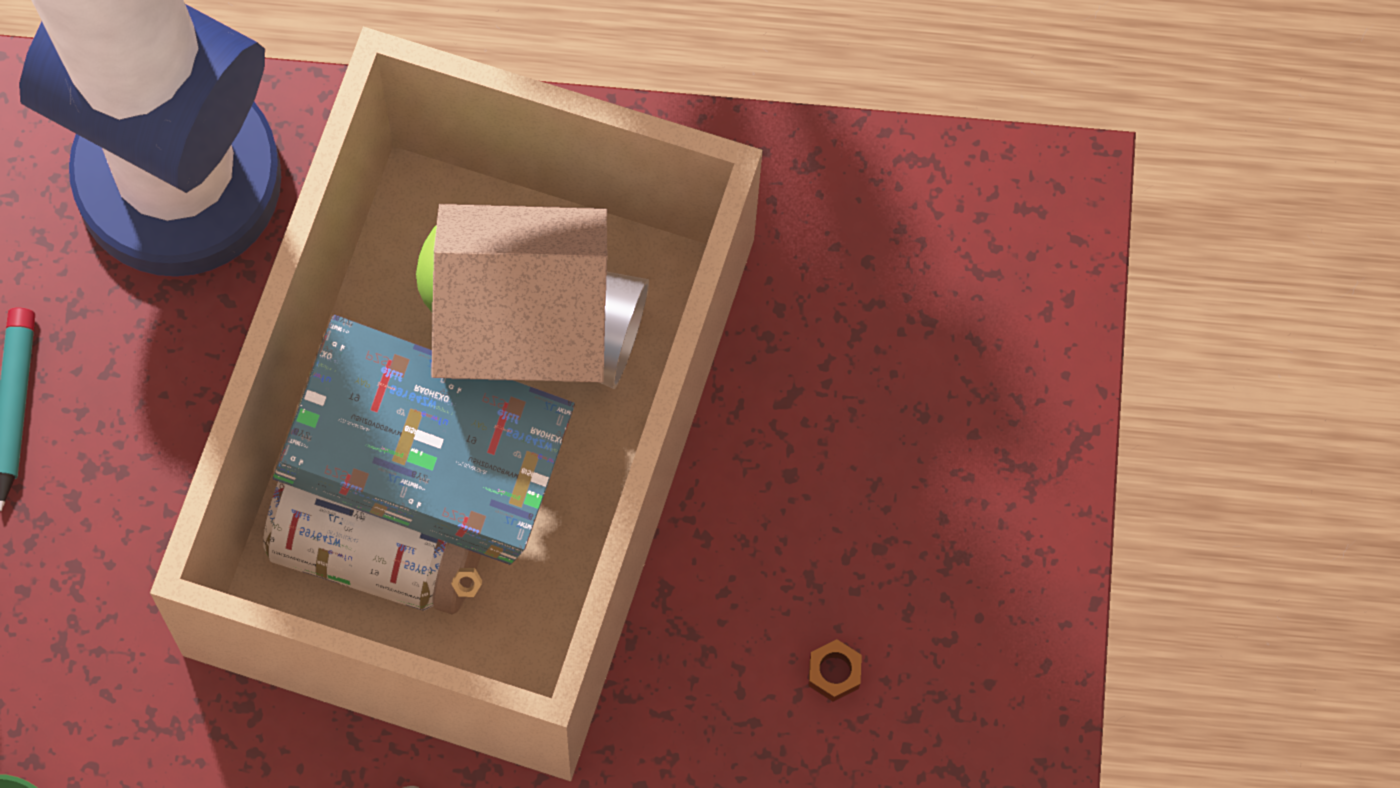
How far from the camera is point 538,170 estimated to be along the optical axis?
96.48 inches

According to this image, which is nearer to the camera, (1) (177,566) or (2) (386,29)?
(1) (177,566)

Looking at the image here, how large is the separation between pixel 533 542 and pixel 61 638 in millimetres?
306

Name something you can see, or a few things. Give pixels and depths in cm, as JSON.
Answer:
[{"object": "box", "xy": [423, 442], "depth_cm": 227.9}]

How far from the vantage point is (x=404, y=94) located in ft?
7.856

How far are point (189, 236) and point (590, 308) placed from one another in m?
0.339

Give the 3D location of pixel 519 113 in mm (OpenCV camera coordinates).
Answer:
(-113, -175, 2360)

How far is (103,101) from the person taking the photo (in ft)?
7.361

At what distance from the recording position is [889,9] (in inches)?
138.68

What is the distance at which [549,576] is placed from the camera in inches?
95.12

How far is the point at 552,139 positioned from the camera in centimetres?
238.6

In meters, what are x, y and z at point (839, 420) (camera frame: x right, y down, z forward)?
(0.091, 0.017, 2.452)

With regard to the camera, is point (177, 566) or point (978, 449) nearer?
point (177, 566)

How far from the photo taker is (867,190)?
249.8cm

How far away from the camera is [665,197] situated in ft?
7.944

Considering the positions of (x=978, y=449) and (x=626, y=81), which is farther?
(x=626, y=81)

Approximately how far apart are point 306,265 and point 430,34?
120.7 cm

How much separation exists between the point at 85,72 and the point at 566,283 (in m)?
0.306
